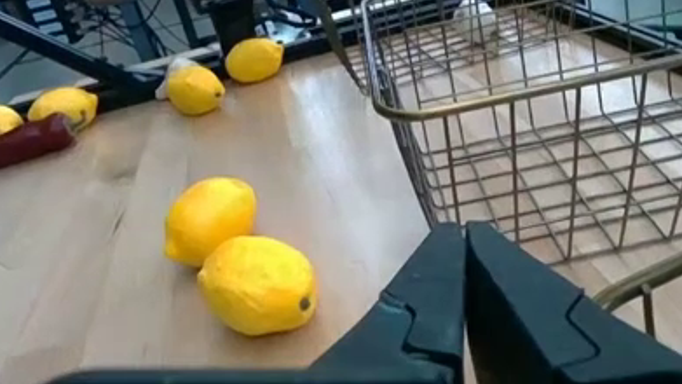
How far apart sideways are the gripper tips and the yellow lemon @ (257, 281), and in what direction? Maybe 85 millimeters left.
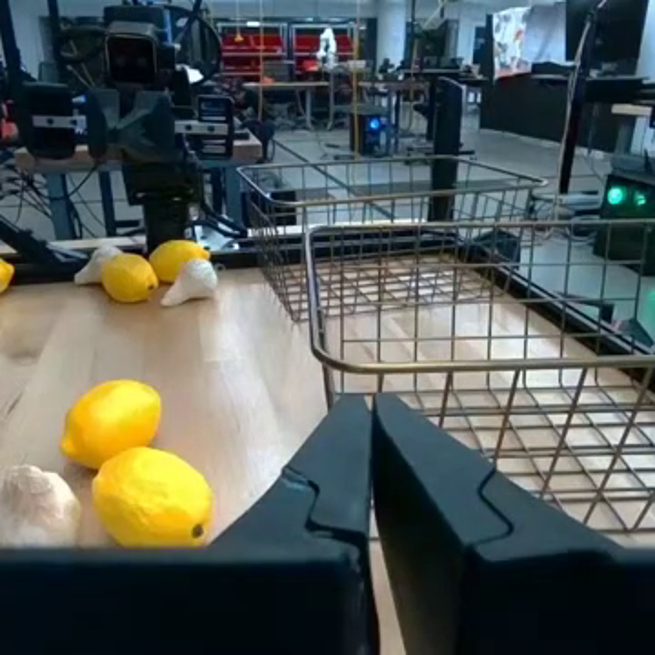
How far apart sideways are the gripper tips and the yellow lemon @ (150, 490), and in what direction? Maybe 87 millimeters left.
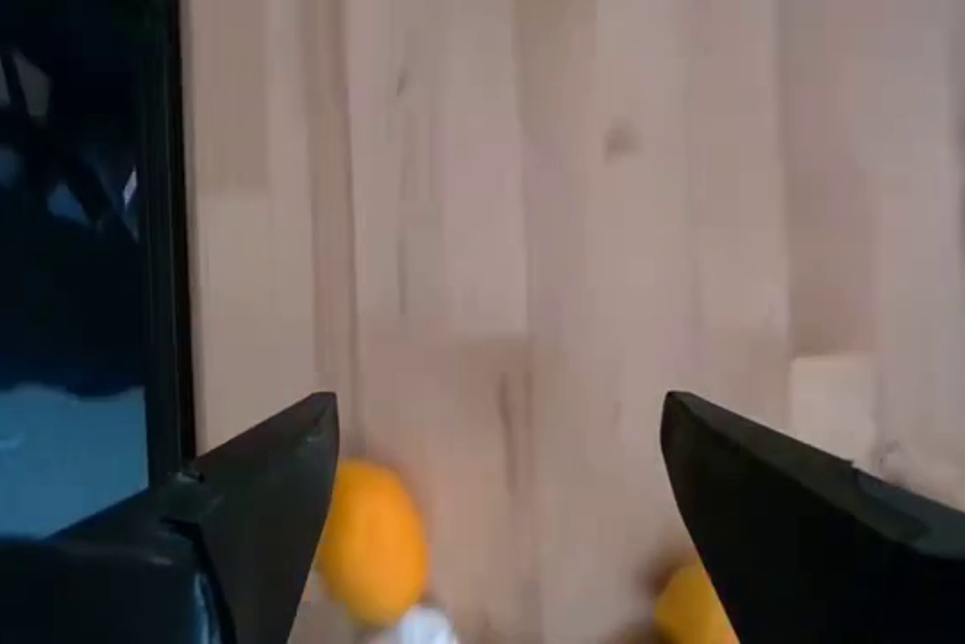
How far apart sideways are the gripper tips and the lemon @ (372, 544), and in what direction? Maybe 50 millimeters left.
